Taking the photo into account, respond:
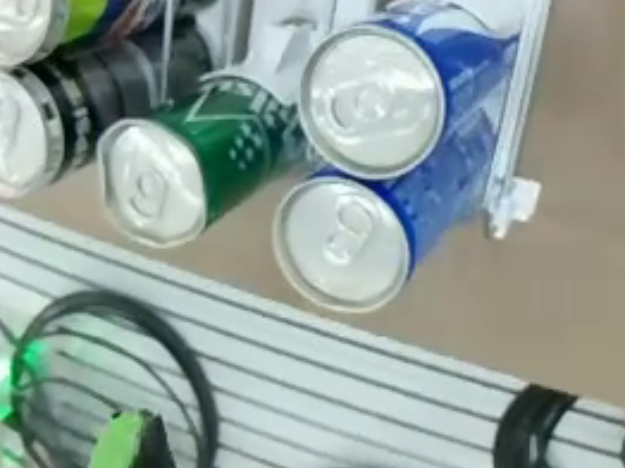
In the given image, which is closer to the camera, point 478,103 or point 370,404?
point 478,103

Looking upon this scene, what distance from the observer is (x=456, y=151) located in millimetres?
331

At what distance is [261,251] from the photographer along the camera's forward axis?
0.494 m

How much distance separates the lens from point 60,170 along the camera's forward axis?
35.2 cm

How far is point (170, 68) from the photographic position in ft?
1.354

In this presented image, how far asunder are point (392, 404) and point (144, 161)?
41.0 centimetres

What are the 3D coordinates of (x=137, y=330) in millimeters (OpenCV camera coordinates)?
(-155, 84, 749)

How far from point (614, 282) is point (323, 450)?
0.377 metres

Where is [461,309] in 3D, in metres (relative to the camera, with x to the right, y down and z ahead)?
(0.078, 0.040, 0.454)

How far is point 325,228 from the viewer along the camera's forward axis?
0.303 metres

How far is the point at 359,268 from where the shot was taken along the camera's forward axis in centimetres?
30.5

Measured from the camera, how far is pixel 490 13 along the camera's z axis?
0.375m

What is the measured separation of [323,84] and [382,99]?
0.022 meters

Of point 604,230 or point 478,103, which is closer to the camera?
point 478,103

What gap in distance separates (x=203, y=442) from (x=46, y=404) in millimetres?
177

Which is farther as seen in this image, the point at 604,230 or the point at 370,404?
the point at 370,404

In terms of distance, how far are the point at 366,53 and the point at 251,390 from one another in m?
0.497

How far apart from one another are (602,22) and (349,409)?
16.46 inches

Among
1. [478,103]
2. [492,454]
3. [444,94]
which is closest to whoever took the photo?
[444,94]

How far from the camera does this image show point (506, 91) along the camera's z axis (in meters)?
0.391

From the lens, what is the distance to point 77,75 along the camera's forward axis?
0.357 metres

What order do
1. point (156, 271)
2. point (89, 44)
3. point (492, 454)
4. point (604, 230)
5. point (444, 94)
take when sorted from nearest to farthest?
point (444, 94) → point (89, 44) → point (604, 230) → point (492, 454) → point (156, 271)

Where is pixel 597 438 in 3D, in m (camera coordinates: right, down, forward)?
(0.207, 0.154, 0.607)
